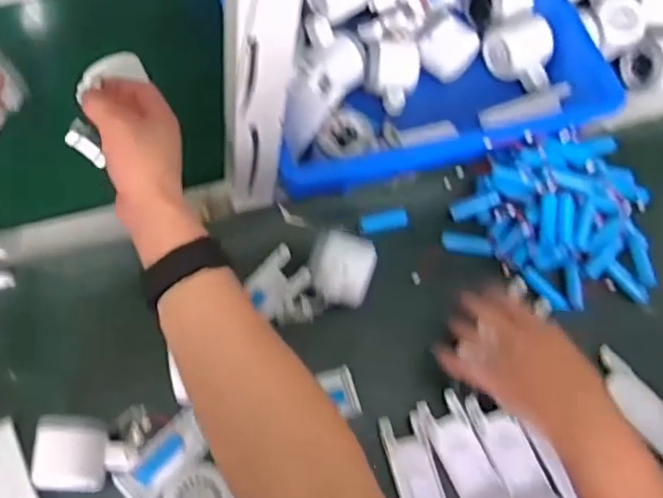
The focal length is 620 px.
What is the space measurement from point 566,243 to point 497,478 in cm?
23.6

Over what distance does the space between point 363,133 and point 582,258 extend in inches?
10.07

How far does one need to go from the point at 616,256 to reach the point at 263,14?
45.8 cm

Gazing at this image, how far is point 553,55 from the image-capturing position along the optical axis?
746 millimetres

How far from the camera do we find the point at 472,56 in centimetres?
73.6

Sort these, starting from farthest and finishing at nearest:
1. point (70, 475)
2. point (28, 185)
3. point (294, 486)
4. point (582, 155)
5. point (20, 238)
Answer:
point (28, 185)
point (582, 155)
point (20, 238)
point (70, 475)
point (294, 486)

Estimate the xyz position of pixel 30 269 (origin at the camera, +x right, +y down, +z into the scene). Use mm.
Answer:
(-307, 21, 592)

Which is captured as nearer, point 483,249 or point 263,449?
point 263,449

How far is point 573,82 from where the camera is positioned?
0.727 metres

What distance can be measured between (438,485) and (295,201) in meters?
0.302

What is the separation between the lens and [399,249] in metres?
0.652

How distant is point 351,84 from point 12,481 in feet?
1.691

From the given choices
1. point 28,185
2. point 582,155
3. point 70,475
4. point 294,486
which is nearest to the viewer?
point 294,486

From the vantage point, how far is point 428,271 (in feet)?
2.107

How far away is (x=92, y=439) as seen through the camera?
1.664 ft

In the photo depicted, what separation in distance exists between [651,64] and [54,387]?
0.728m

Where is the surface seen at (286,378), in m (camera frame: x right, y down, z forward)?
(-0.033, 0.087, 0.414)

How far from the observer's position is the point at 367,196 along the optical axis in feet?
2.230

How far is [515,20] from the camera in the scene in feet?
2.387

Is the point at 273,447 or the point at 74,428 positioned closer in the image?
the point at 273,447

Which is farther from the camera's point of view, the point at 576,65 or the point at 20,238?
the point at 576,65

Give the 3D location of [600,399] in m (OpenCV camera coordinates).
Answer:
(0.199, 0.115, 0.505)

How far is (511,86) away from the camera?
74.6 cm
